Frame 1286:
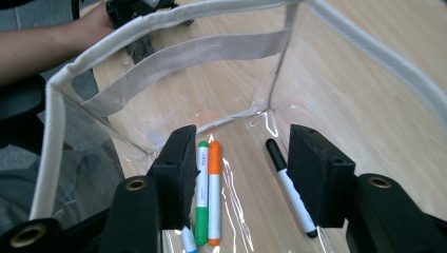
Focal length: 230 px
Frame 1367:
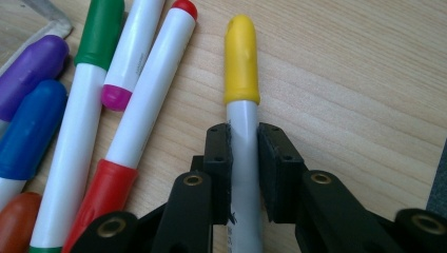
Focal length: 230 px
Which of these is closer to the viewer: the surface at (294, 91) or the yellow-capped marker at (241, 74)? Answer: the yellow-capped marker at (241, 74)
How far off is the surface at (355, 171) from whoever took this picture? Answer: 11.1 centimeters
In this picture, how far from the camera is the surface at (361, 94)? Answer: 12.0 centimeters
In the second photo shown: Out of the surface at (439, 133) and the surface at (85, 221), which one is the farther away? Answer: the surface at (439, 133)
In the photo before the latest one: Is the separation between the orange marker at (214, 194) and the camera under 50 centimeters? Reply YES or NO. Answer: YES
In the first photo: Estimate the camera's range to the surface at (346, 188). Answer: 7.2 centimeters
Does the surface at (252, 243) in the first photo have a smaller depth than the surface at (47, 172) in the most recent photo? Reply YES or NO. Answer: NO
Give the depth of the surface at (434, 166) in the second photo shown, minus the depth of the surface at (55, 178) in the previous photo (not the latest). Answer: -2.0 centimeters
